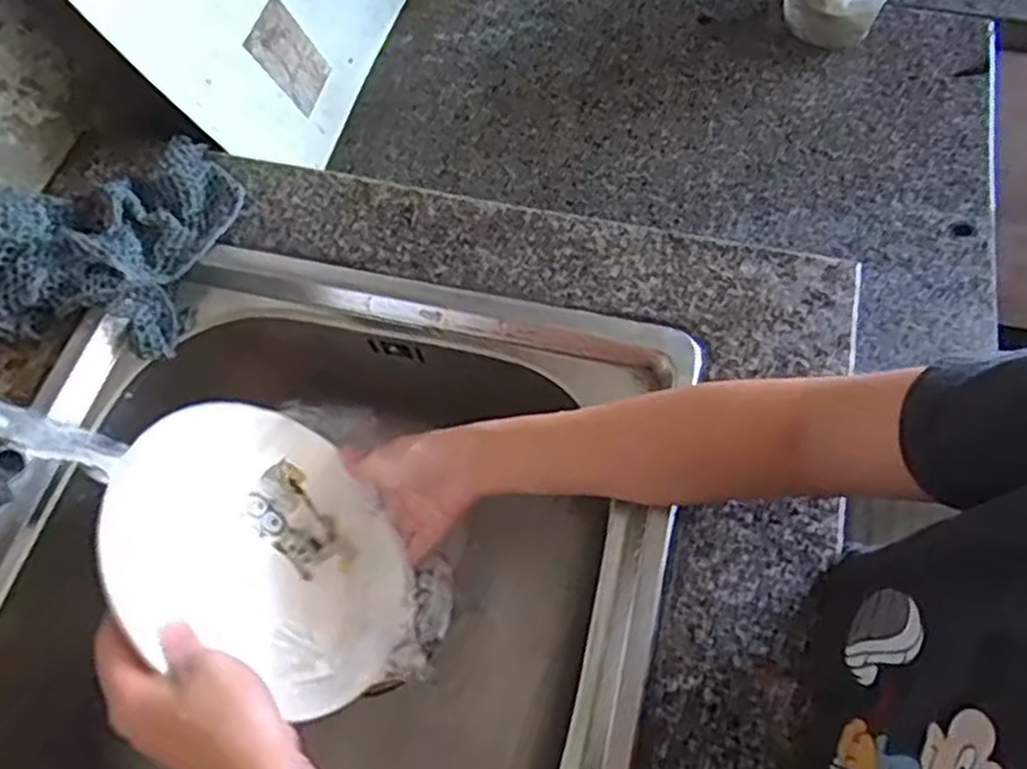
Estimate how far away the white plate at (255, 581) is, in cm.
48.3
